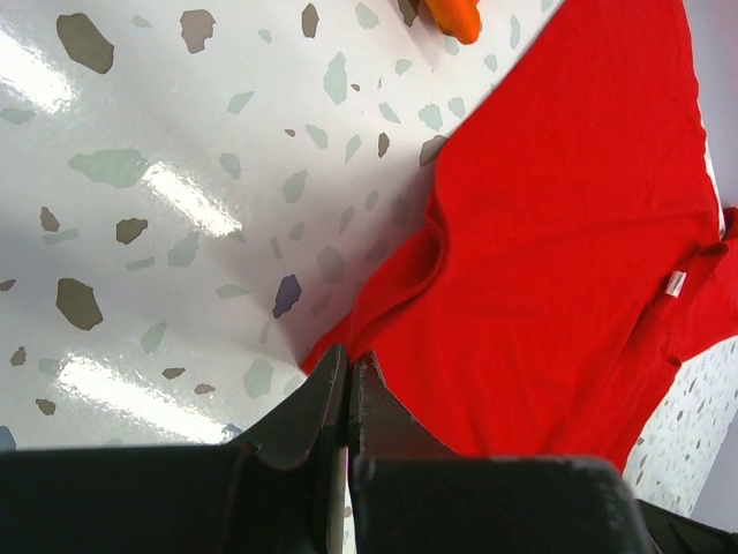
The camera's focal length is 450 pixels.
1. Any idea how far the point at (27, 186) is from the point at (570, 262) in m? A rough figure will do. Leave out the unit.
0.33
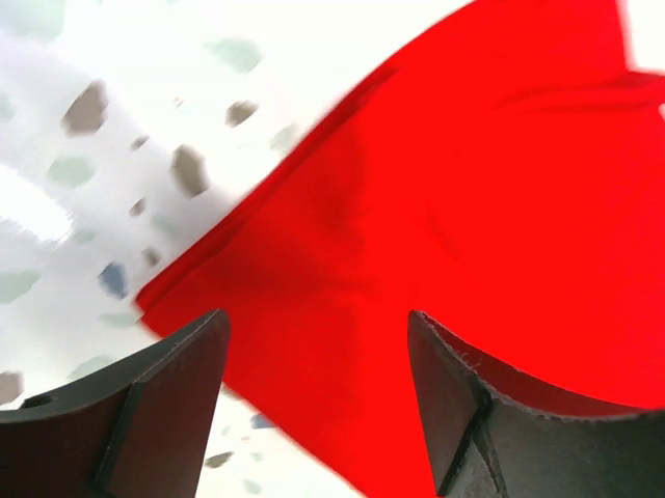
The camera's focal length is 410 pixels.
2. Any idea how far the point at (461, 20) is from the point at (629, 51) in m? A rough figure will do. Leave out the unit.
0.13
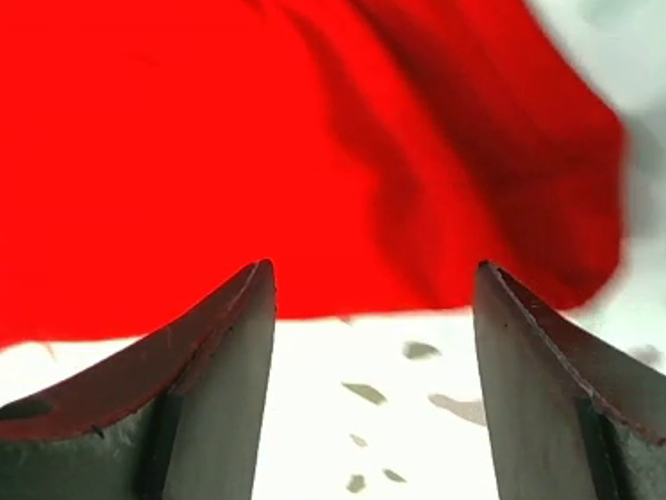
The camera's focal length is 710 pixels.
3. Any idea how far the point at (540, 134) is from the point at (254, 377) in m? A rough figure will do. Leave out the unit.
0.09
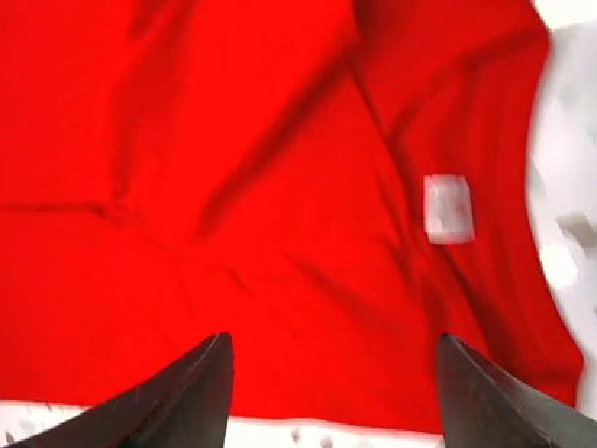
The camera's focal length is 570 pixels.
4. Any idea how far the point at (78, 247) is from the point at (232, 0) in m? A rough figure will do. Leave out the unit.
0.19
